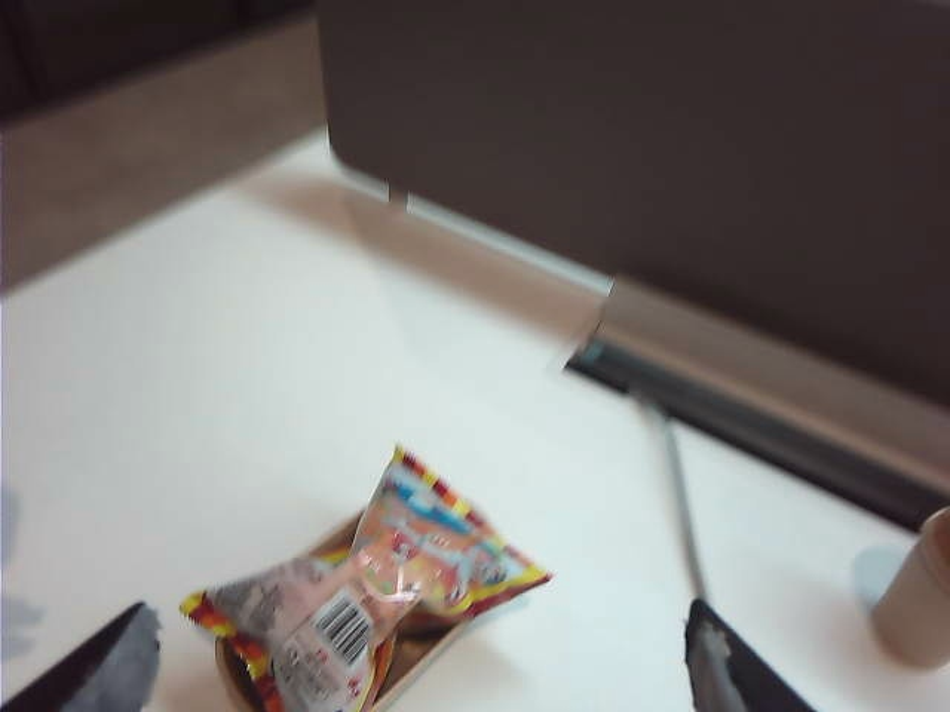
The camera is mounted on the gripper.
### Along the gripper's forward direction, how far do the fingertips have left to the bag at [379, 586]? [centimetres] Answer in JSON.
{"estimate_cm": 18.6}

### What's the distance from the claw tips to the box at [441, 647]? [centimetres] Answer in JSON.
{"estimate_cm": 39.2}

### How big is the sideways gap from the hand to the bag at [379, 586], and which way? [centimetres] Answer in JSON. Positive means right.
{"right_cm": -5.2}

